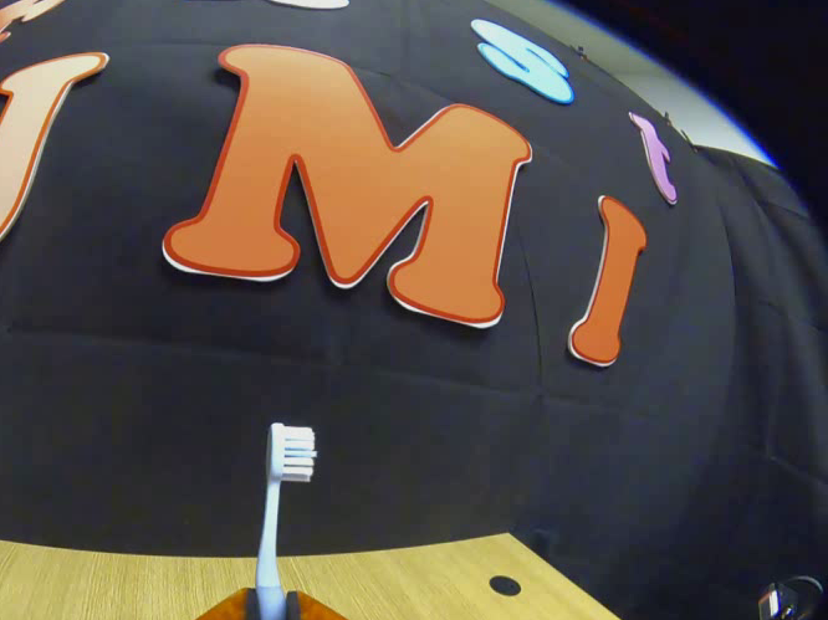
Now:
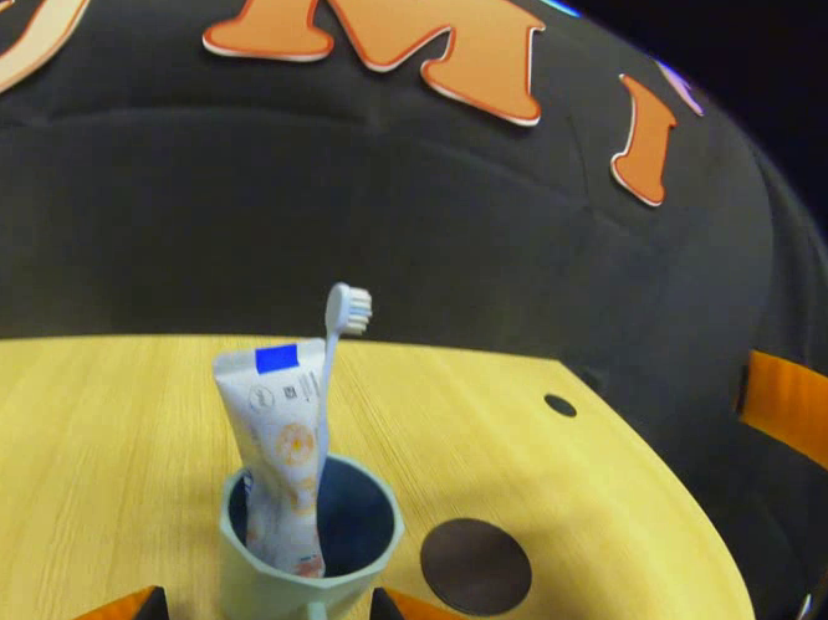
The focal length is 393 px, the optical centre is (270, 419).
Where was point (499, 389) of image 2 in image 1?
[443, 582]
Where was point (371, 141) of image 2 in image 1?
[328, 381]
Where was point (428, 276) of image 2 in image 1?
[378, 496]
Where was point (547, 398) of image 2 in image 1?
[492, 580]
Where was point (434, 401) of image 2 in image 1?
[380, 610]
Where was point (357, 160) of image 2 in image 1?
[313, 403]
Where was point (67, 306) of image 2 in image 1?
[40, 519]
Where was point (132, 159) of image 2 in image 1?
[95, 399]
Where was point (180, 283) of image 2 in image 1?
[145, 513]
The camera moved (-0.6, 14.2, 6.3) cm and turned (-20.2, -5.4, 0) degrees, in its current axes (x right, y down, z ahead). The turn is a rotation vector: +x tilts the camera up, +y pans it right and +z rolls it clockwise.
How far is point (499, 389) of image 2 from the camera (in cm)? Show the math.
In image 1: (443, 582)
Lens distortion: too large to triangulate
Depth ≈ 49.2 cm
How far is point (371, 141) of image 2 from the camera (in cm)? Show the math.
In image 1: (328, 381)
Lens distortion: too large to triangulate
Depth ≈ 29.9 cm
